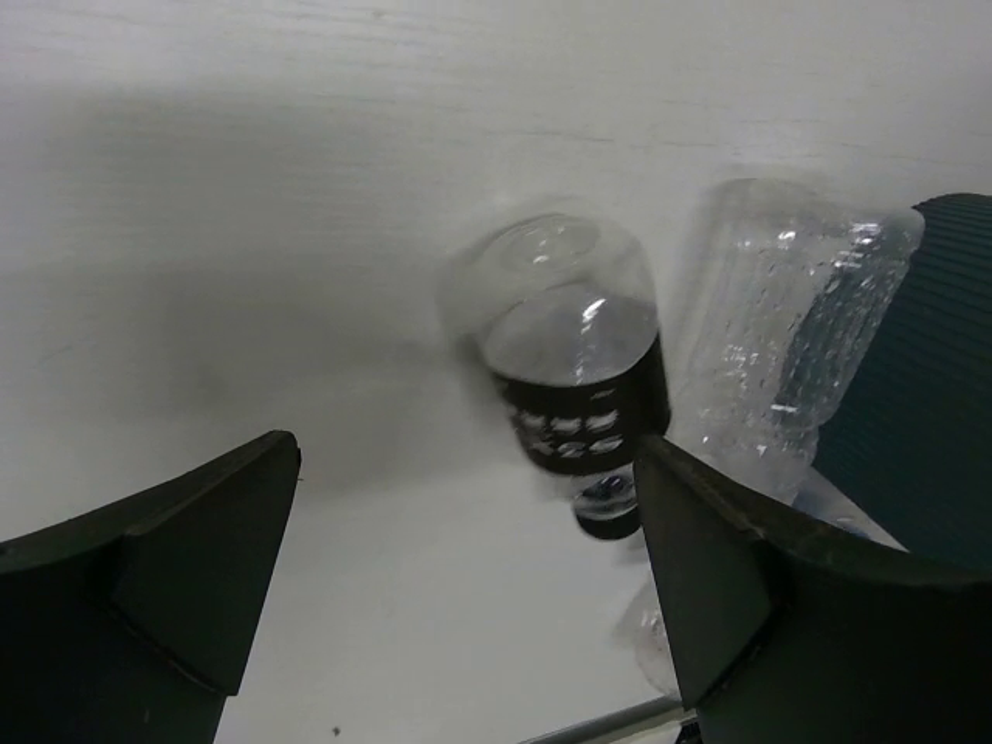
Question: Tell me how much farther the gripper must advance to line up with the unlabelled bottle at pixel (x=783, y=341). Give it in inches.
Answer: 5.0 in.

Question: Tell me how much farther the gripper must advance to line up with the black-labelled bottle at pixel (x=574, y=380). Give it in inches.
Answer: 1.4 in.

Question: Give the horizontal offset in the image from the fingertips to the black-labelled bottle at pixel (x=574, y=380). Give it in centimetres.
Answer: 3.2 cm right.

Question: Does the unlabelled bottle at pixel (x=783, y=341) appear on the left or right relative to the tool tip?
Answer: Right.

